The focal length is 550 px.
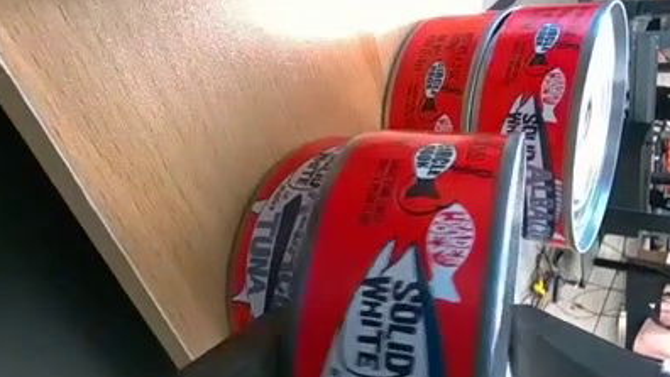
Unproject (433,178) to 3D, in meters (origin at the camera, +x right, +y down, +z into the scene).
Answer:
(0.018, -0.002, 0.100)

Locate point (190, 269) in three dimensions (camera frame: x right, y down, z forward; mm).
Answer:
(-35, 20, 134)

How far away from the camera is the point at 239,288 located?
13.6cm

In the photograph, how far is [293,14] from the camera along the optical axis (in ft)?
0.511

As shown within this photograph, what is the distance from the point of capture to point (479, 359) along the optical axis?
84 millimetres

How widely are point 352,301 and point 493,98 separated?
9.9cm

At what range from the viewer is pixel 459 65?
0.585ft

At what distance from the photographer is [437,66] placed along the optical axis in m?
0.183

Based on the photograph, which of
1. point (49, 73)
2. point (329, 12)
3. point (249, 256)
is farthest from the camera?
point (329, 12)

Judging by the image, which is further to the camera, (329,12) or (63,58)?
(329,12)

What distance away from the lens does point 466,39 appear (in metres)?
0.182

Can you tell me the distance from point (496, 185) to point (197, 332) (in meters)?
0.084

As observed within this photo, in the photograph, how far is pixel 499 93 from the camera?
0.167 meters

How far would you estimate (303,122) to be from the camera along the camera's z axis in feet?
0.535

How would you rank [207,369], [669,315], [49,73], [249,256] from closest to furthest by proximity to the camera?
[207,369], [49,73], [249,256], [669,315]

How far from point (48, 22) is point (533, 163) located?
127 millimetres

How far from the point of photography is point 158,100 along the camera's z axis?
0.401ft

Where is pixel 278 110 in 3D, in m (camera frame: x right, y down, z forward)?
(-0.015, -0.021, 0.154)

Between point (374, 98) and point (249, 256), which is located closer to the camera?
point (249, 256)

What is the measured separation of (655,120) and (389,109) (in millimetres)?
3281

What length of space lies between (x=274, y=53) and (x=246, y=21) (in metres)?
0.012

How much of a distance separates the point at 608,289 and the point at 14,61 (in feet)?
15.155

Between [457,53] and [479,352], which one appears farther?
[457,53]
